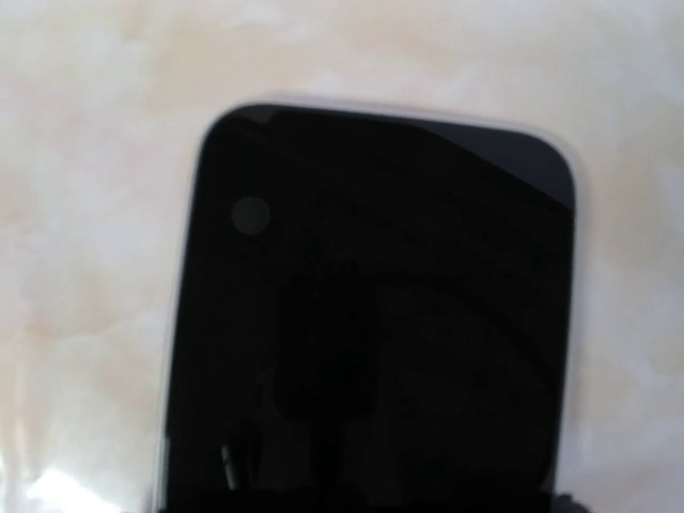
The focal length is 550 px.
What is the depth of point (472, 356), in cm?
9.5
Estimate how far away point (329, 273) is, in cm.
9.6
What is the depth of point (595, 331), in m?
0.099
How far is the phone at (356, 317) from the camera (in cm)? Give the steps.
True size ≈ 7.2 cm
Edges: (178, 301), (567, 336)
Size in pixels = √((567 − 178)² + (336 − 301)²) = 391 px
Depth = focal length × true size ÷ size in pixels = 550 × 7.2 ÷ 391 = 10.1 cm
